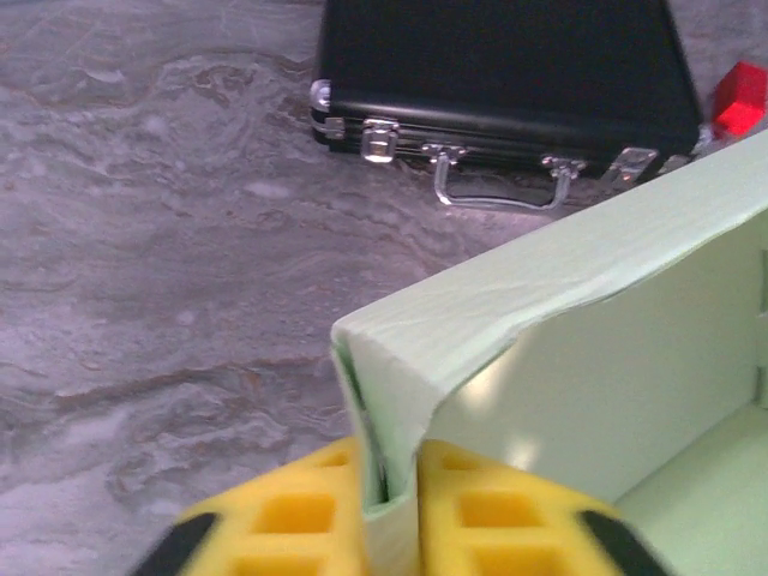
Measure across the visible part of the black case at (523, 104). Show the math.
Physical span: about 29.1 cm
Opposite edges: (311, 104), (697, 104)
Apparent span = 697 - 311 = 386 px
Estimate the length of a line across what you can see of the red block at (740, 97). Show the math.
Physical span: about 6.8 cm
Opposite edges: (736, 134), (744, 63)
Apparent span = sqrt((744 - 736)^2 + (134 - 63)^2) = 71 px
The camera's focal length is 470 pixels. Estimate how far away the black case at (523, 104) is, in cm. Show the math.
Depth = focal length * physical span / apparent span = 470 * 29.1 / 386 = 35.4 cm
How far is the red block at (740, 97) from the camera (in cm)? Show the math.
Depth = focal length * physical span / apparent span = 470 * 6.8 / 71 = 45.0 cm
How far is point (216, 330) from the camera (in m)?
0.312
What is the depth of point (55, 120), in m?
0.368
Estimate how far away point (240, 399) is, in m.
0.295
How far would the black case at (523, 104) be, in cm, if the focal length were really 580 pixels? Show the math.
Depth = focal length * physical span / apparent span = 580 * 29.1 / 386 = 43.7 cm
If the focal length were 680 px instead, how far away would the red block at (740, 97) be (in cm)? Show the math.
Depth = focal length * physical span / apparent span = 680 * 6.8 / 71 = 65.1 cm
